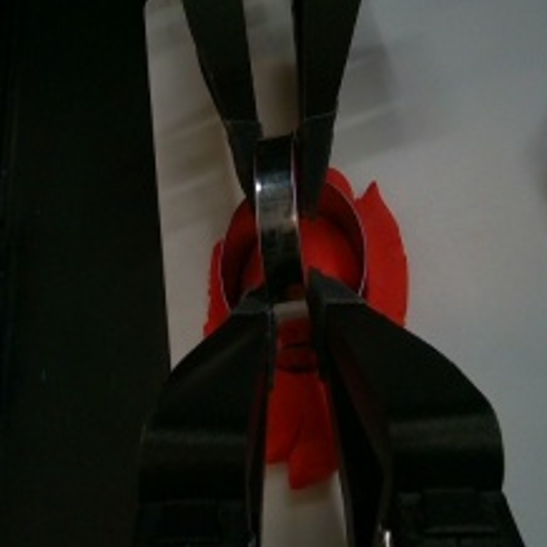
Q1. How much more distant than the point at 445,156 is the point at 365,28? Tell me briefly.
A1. By about 2.9 cm.

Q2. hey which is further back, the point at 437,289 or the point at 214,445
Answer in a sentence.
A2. The more distant is the point at 437,289.

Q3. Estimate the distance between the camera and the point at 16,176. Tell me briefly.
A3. 22.5 cm, roughly.

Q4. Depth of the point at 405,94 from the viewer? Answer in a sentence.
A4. It's roughly 19.0 cm from the lens.

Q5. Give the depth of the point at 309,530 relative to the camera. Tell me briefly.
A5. Maybe 14.5 cm.

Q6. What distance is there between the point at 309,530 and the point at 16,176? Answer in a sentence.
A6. I'd say 21.5 cm.

